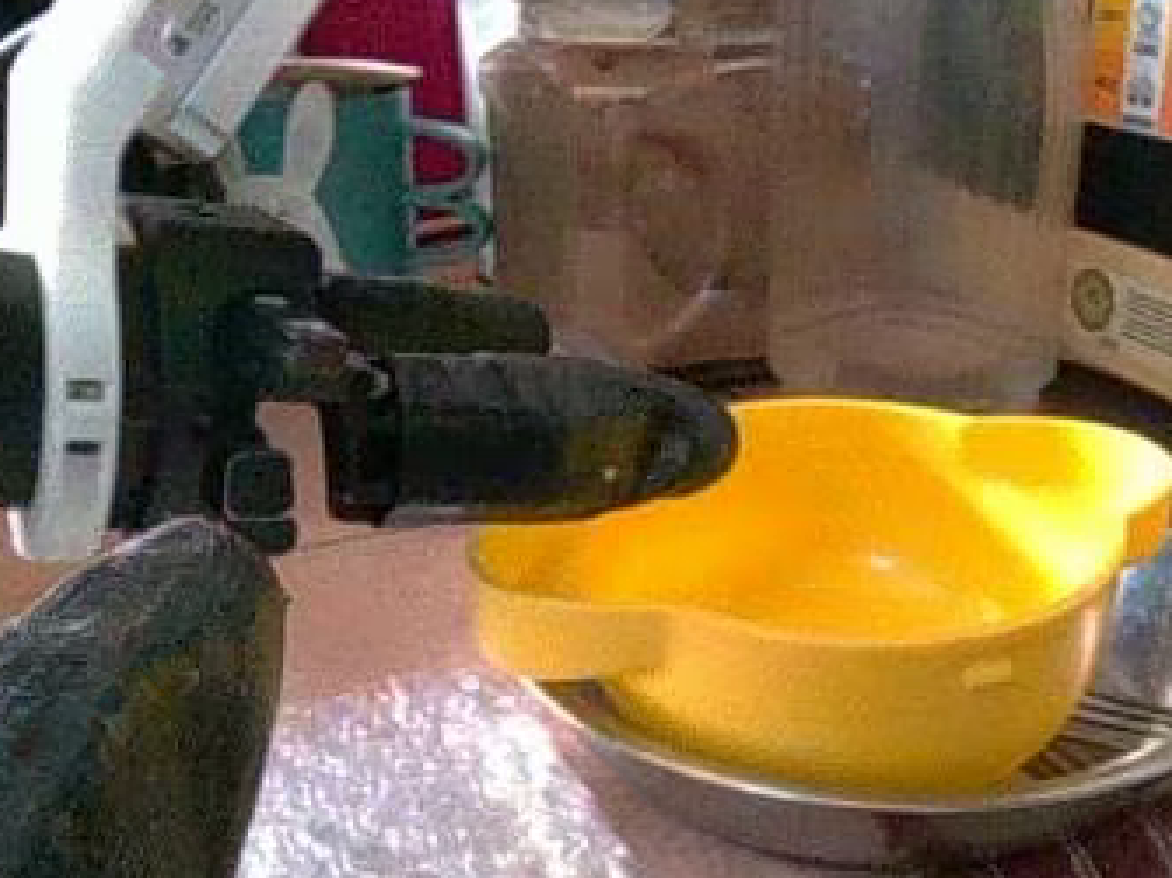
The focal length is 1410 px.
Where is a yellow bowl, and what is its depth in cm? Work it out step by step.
Pixel: (921, 666)
Opposite edges: (472, 561), (1103, 617)
Apparent span = sqrt((1103 - 472)**2 + (617 - 561)**2) = 633 px
Real span ~ 11.5 cm
Distance = focal length * real span / apparent span = 1410 * 11.5 / 633 = 25.6 cm
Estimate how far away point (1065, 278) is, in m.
0.439
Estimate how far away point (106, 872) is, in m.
0.069
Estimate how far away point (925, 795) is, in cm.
24.2
